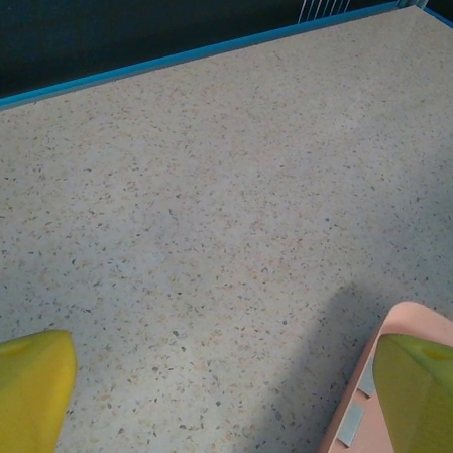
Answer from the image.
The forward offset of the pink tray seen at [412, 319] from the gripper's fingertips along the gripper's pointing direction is 14.1 centimetres.
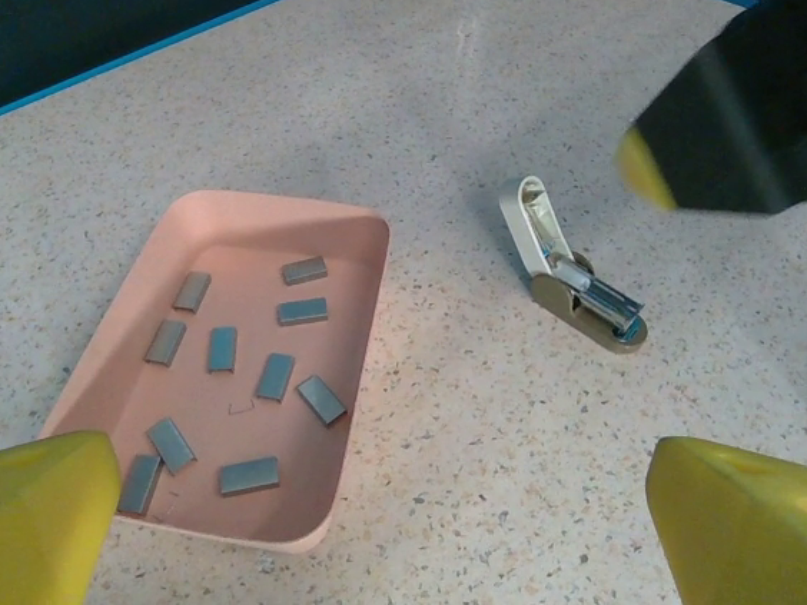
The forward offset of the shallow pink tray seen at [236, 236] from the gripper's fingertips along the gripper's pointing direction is 24.9 centimetres.
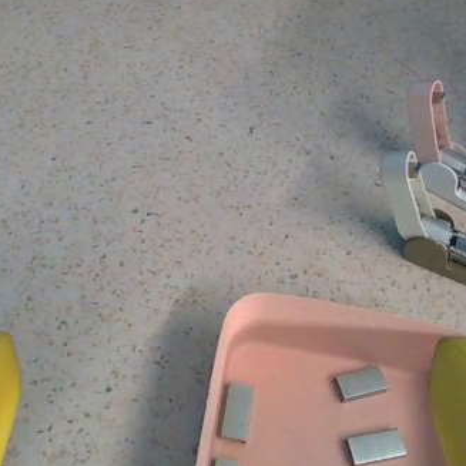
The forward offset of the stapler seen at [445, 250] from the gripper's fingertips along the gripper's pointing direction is 20.0 centimetres.
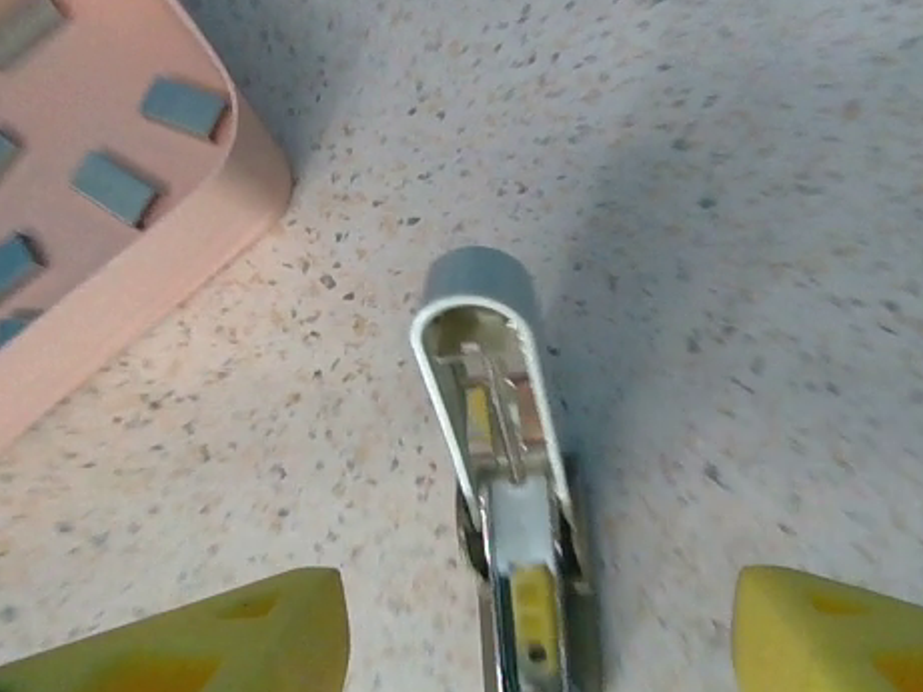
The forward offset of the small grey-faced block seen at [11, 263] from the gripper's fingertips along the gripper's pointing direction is 13.7 centimetres.
